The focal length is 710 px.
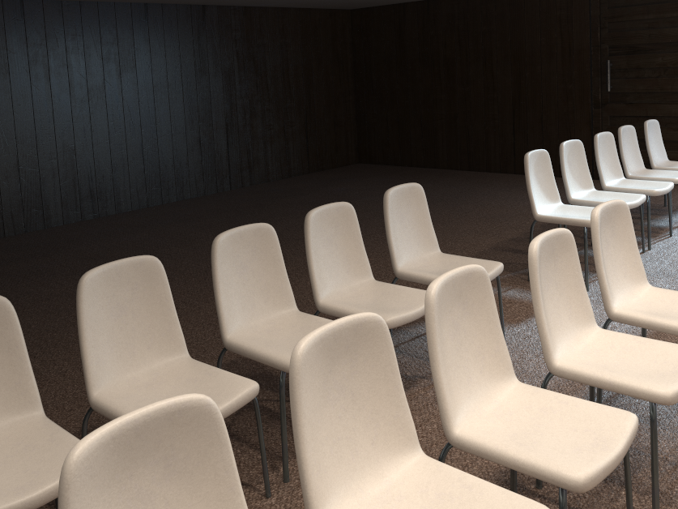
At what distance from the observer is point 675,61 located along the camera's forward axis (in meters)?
7.86

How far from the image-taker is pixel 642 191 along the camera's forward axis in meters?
5.67

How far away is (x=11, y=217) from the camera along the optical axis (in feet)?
24.5

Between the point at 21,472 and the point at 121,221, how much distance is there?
19.6 feet

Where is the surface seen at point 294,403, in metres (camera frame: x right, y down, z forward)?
(-0.11, 0.36, 1.85)

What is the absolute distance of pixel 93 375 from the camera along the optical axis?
261 cm

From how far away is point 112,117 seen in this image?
26.5 feet

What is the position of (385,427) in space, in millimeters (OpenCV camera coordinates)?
(129, 477, 2097)

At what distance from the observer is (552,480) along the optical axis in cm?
204

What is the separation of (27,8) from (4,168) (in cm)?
170

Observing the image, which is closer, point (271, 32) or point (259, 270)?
point (259, 270)

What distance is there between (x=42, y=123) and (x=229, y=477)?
268 inches

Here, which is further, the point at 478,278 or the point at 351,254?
the point at 351,254

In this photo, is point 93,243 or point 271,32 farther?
point 271,32

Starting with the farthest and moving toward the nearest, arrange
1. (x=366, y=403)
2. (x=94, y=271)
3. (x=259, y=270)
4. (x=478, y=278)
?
1. (x=259, y=270)
2. (x=94, y=271)
3. (x=478, y=278)
4. (x=366, y=403)

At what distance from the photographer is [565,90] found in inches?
346

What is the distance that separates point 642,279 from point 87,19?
21.7 feet

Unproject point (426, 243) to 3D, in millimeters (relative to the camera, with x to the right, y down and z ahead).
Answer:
(503, -67, 4137)

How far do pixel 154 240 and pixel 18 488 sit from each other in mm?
4975

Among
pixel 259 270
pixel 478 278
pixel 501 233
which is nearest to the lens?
pixel 478 278

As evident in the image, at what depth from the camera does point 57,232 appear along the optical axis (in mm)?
7538

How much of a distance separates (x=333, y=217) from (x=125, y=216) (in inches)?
203

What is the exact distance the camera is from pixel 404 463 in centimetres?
210
